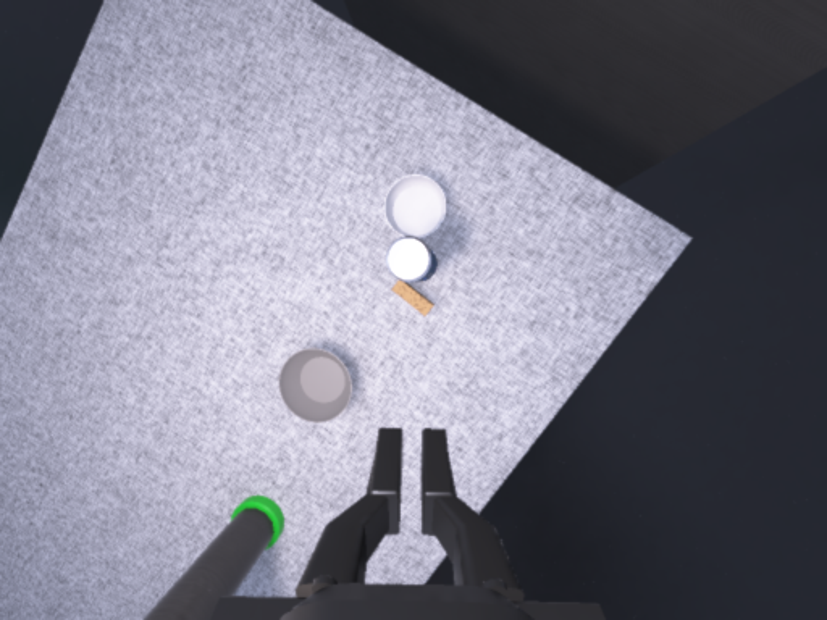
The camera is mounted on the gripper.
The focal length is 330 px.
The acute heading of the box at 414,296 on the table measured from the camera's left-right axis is 38 degrees.
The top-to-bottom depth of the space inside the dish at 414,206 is 1.1 inches.
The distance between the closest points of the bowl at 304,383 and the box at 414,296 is 5.1 inches.
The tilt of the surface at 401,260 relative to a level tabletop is 0 degrees.
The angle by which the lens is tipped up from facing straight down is 9 degrees.
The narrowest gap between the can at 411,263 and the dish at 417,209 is 0.3 inches.
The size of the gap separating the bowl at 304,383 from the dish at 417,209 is 8.0 inches.
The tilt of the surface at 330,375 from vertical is 90 degrees.
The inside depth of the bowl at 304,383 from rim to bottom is 1.2 inches.
